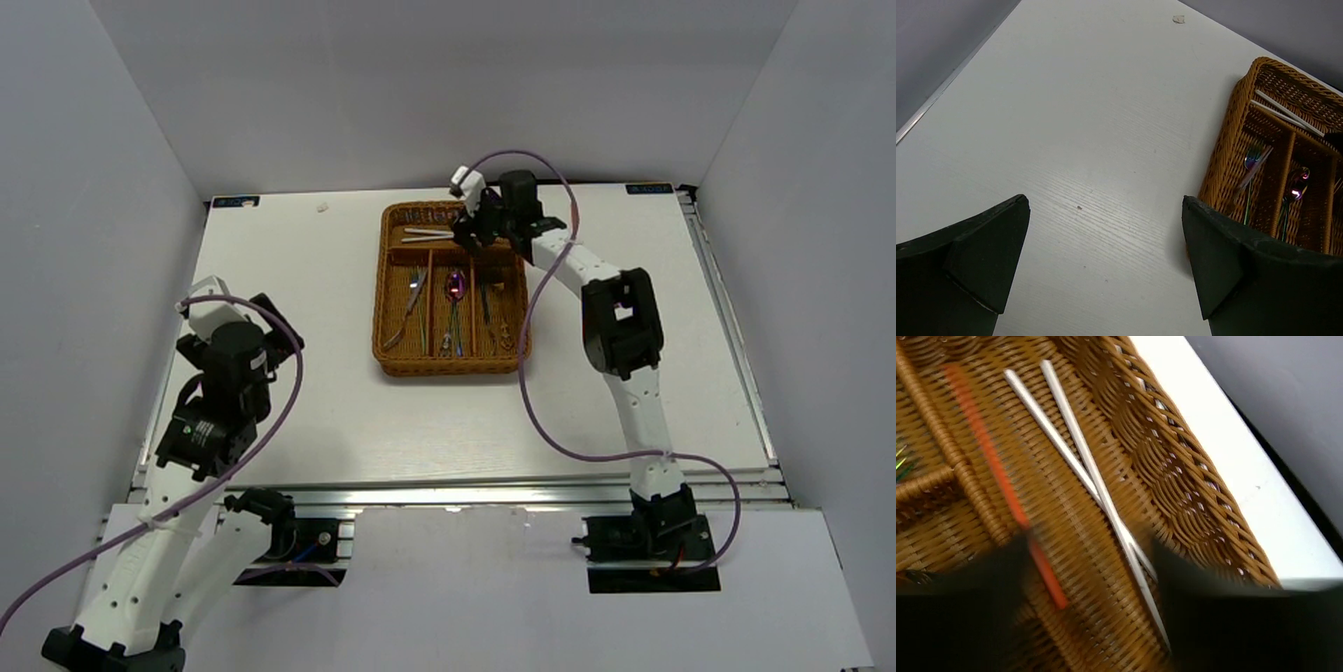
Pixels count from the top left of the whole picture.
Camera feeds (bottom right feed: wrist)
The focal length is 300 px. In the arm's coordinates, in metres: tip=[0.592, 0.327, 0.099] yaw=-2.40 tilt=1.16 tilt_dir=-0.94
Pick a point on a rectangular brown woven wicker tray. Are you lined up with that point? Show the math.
Rectangular brown woven wicker tray: at (1177, 460)
Going straight down, the gripper lands at: (1069, 541)
Gap right in the picture ≈ 0.062 m
Gap up in the picture ≈ 0.050 m
Picture right, in the arm's axes = (cos(yaw), sin(yaw)) = (cos(-2.40), sin(-2.40)) = (-0.737, -0.675)
Picture up, in the arm's axes = (-sin(yaw), cos(yaw)) = (0.675, -0.737)
Move = gap right × picture right + gap up × picture up = 0.062 × (-0.737, -0.675) + 0.050 × (0.675, -0.737) = (-0.012, -0.079) m
Goal = tip + move = (0.592, 0.327) + (-0.012, -0.079) = (0.580, 0.248) m
Length of the move = √((-0.012)² + (-0.079)²) = 0.080 m
Lined up (within 0.02 m)? 0.080 ≥ 0.02, so no
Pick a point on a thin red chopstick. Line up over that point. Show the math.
Thin red chopstick: at (996, 467)
Going straight down, the gripper lands at: (1069, 541)
Gap right in the picture ≈ -0.055 m
Gap up in the picture ≈ 0.049 m
Picture right, in the arm's axes = (cos(yaw), sin(yaw)) = (cos(-2.40), sin(-2.40)) = (-0.737, -0.675)
Picture up, in the arm's axes = (-sin(yaw), cos(yaw)) = (0.675, -0.737)
Move = gap right × picture right + gap up × picture up = -0.055 × (-0.737, -0.675) + 0.049 × (0.675, -0.737) = (0.074, 0.001) m
Goal = tip + move = (0.592, 0.327) + (0.074, 0.001) = (0.666, 0.328) m
Length of the move = √(0.074² + 0.001²) = 0.074 m
Lined up to begin with (within 0.02 m)? 0.074 ≥ 0.02, so no
